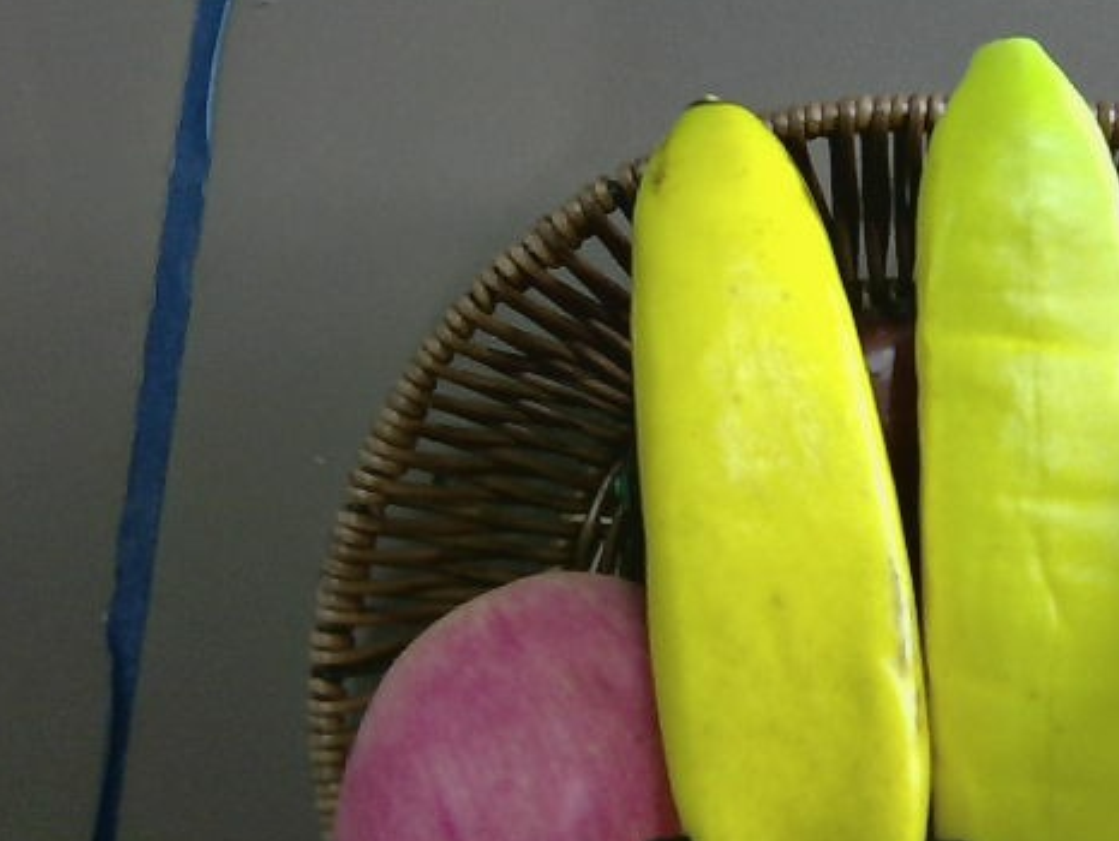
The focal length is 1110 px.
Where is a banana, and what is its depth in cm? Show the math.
Pixel: (786, 661)
Opposite edges: (643, 510), (892, 488)
Apparent span = √((892 - 643)² + (510 - 488)²) = 250 px
Actual span ≈ 3.6 cm
Distance from the camera = focal length · actual span / apparent span = 1110 · 3.6 / 250 = 16.0 cm
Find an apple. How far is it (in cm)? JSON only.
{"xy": [503, 767], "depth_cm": 17.2}
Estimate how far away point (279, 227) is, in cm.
27.0
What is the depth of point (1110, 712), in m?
0.150
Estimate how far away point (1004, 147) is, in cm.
16.6
